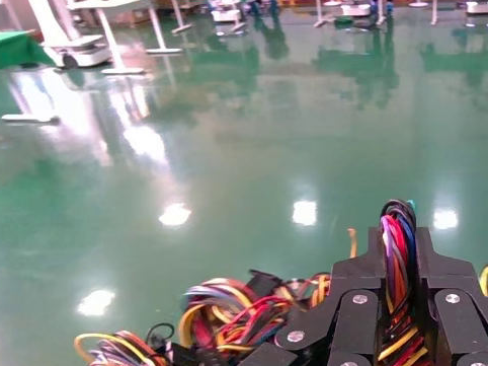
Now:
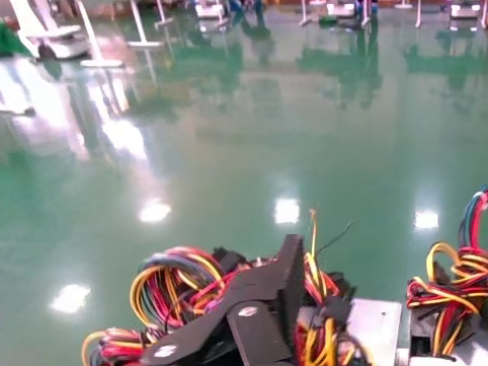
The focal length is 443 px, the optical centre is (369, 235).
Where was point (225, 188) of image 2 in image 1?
[244, 192]
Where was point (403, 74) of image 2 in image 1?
[420, 72]
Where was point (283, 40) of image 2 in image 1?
[299, 41]
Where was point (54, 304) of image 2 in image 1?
[81, 311]
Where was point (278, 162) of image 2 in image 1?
[297, 165]
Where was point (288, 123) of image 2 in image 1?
[305, 125]
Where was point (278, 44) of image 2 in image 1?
[294, 46]
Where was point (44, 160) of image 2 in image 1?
[69, 168]
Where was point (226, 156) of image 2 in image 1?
[245, 160]
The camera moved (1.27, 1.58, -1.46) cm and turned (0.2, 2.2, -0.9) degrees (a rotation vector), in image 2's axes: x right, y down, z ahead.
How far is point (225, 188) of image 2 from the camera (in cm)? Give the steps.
In image 1: (244, 192)
Lens distortion: small
Without the rotation = (244, 192) rotated by (-0.2, -2.2, 0.9) degrees = (226, 191)
Shift in y = 191 − 188 = 3 px, too small to triangulate
Depth by eye ≈ 237.7 cm
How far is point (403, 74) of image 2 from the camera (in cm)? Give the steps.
In image 1: (420, 72)
Lens distortion: small
Without the rotation = (420, 72) rotated by (-0.2, -2.2, 0.9) degrees = (405, 75)
Shift in x = 405 − 403 = 2 px, too small to triangulate
Depth by eye ≈ 388.0 cm
